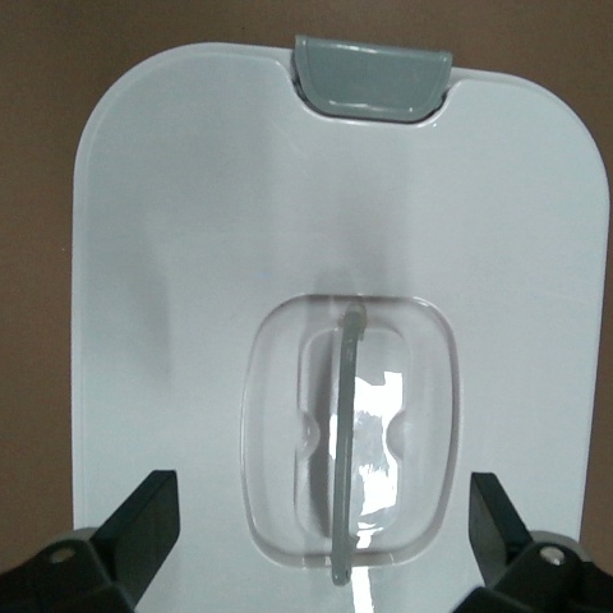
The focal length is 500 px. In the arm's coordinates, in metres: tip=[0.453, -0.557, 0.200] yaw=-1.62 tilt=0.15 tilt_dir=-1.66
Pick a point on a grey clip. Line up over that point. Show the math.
Grey clip: at (373, 77)
Going straight down, the gripper lands at: (313, 445)
Error right in the picture ≈ 0.027 m
Error up in the picture ≈ 0.150 m
Picture right, in the arm's axes = (cos(yaw), sin(yaw)) = (cos(-1.62), sin(-1.62)) = (-0.049, -0.999)
Picture up, in the arm's axes = (-sin(yaw), cos(yaw)) = (0.999, -0.049)
Move = error right × picture right + error up × picture up = 0.027 × (-0.049, -0.999) + 0.150 × (0.999, -0.049) = (0.149, -0.034) m
Target = tip + move = (0.453, -0.557) + (0.149, -0.034) = (0.602, -0.591) m
Distance to move = √(0.149² + (-0.034)²) = 0.153 m
Lined up already (within 0.02 m)? 0.153 ≥ 0.02, so no
